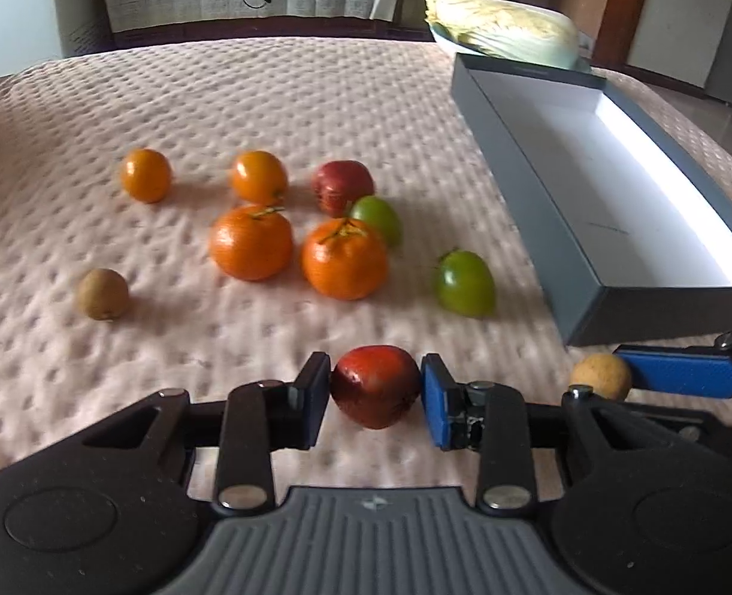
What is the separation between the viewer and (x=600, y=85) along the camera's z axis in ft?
1.27

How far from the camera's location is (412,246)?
24.3 cm

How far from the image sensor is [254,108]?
34.3 centimetres

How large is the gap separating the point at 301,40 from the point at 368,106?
0.689ft

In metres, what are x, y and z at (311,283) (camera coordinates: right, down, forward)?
(-0.025, -0.006, 0.204)

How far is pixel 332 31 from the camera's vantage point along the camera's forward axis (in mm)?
1551

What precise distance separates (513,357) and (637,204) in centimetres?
19.7

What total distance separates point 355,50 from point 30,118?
0.36m

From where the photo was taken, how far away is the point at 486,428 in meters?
0.09

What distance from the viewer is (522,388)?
0.19 metres

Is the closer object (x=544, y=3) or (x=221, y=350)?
(x=221, y=350)

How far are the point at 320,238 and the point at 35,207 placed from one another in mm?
212

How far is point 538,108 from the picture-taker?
0.39m

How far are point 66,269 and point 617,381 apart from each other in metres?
0.27

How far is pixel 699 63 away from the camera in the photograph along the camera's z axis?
2100mm

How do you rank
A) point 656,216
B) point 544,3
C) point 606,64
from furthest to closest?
point 544,3 → point 606,64 → point 656,216

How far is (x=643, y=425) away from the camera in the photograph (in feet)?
0.25

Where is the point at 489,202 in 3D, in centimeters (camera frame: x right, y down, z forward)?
(7.9, -6.0, 27.7)

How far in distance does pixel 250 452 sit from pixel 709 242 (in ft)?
1.13

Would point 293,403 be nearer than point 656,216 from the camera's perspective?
Yes

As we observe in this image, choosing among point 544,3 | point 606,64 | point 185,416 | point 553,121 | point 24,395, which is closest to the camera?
point 185,416

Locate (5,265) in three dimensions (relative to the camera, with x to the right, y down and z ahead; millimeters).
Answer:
(-215, -13, 202)
